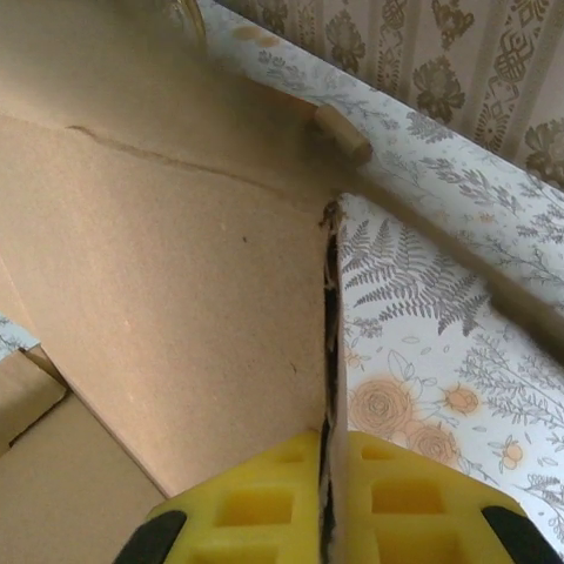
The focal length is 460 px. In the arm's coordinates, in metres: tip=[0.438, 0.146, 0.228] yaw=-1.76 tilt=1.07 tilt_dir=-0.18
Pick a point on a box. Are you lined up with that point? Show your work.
Box: at (123, 241)
Going straight down, the gripper lands at: (332, 456)
Offset right in the image ≈ -0.052 m
Offset up in the image ≈ 0.051 m
Image right, in the arm's axes = (cos(yaw), sin(yaw)) = (cos(-1.76), sin(-1.76)) = (-0.188, -0.982)
Image up, in the arm's axes = (-sin(yaw), cos(yaw)) = (0.982, -0.188)
Move = offset right * image right + offset up * image up = -0.052 * (-0.188, -0.982) + 0.051 * (0.982, -0.188) = (0.060, 0.041) m
Target = tip + move = (0.438, 0.146) + (0.060, 0.041) = (0.498, 0.187) m
Length of the move = sqrt(0.060^2 + 0.041^2) = 0.073 m
Lined up (within 0.02 m)? 0.073 >= 0.02, so no
